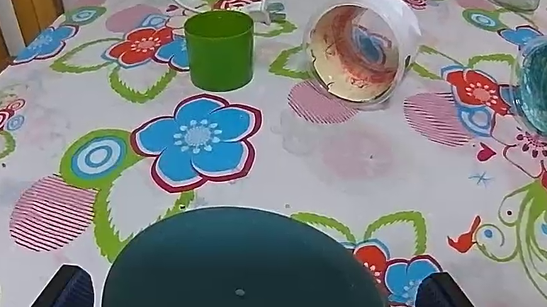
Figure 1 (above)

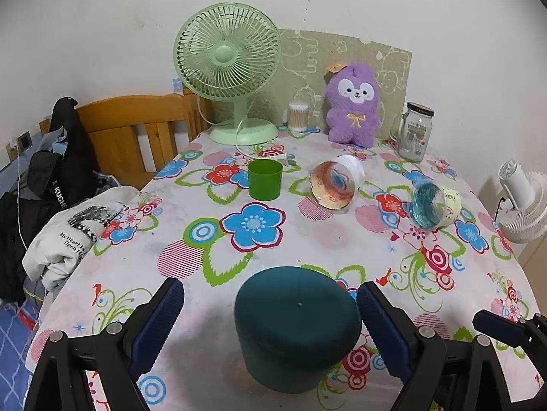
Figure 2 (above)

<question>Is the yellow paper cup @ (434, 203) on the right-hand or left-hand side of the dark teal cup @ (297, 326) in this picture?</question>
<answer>right</answer>
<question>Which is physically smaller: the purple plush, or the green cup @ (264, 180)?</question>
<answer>green cup</answer>
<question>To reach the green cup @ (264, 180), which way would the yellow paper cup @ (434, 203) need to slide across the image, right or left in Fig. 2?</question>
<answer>left</answer>
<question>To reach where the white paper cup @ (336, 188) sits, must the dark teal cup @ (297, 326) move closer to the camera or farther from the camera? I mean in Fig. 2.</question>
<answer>farther</answer>
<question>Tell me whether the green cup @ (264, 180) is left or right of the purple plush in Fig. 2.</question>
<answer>left</answer>
